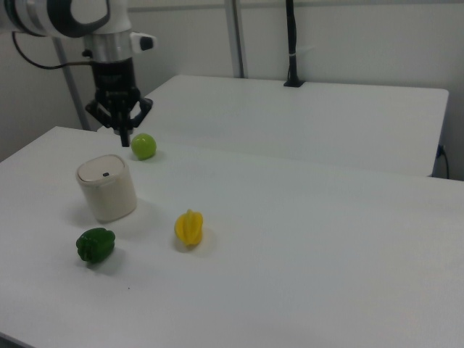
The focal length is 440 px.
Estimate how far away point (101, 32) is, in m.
0.744
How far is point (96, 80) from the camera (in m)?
0.803
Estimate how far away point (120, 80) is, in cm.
79.6
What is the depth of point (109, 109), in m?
0.841
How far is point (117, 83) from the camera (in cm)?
79.7
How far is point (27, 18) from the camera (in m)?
0.673
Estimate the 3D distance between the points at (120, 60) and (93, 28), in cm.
9.2
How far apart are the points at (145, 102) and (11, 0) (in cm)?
27.6
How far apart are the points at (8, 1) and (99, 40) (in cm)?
14.4
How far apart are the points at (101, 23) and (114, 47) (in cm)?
5.3
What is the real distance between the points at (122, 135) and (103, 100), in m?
0.080
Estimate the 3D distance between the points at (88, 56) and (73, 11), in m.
0.127
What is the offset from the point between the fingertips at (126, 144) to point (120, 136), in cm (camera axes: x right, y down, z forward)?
-0.6, -1.4, -2.2
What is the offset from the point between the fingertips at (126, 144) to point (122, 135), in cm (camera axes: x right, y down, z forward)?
-0.2, -1.6, -2.3
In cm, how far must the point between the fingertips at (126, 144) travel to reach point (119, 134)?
2.9
